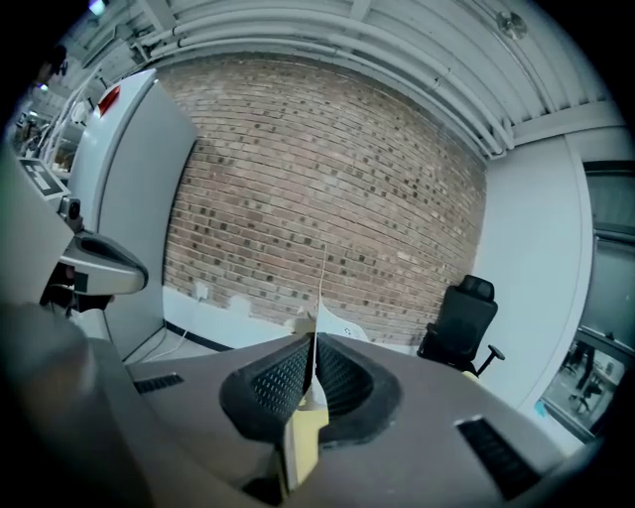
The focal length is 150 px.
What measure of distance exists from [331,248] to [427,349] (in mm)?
1205

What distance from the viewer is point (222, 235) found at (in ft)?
2.804

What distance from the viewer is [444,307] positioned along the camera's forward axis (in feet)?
3.642

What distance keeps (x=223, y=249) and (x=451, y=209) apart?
1.823 m

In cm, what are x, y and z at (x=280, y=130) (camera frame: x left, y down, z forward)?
(23.9, -84.3, 78.3)

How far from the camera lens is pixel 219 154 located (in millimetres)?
762

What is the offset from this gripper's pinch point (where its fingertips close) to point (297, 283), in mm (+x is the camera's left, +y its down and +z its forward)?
(122, 99, 853)

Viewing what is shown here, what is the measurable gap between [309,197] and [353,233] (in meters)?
0.362

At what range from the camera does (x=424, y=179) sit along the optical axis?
94.5 cm

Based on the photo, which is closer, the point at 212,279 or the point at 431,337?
the point at 212,279

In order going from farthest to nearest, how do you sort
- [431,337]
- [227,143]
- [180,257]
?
[431,337] > [180,257] > [227,143]

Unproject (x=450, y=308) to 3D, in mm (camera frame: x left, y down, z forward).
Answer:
(-1216, 438, 1059)

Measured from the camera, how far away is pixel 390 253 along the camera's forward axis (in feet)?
3.288

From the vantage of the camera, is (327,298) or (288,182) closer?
(288,182)

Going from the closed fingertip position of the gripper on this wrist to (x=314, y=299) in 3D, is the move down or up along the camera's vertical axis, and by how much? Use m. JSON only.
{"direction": "down", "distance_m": 0.212}

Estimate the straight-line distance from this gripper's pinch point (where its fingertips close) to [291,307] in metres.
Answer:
0.930

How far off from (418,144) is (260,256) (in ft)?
4.865

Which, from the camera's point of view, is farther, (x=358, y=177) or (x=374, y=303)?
(x=374, y=303)

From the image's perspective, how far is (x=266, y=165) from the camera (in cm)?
81.6

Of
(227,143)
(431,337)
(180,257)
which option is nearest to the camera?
(227,143)

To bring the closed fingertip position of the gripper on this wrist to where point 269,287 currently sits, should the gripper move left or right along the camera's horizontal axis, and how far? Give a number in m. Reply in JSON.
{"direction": "left", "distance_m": 0.303}

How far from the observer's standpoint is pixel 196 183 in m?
0.774

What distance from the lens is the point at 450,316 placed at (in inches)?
40.99

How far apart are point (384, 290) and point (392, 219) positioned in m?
0.512

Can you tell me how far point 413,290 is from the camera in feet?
3.540

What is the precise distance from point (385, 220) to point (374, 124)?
73.6cm

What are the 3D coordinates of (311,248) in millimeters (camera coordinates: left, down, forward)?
(38, -70, 933)
